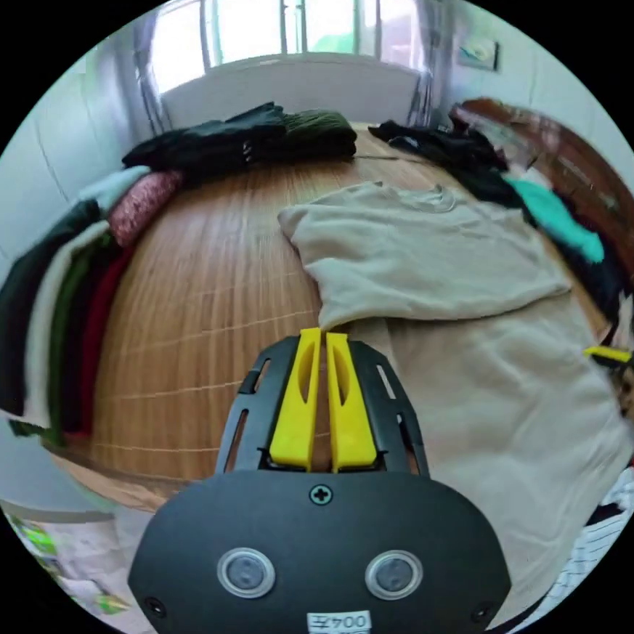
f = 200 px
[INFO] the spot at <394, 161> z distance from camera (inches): 49.9
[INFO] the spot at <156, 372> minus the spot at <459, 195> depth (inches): -15.2
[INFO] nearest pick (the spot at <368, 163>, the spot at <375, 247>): spot at <375, 247>
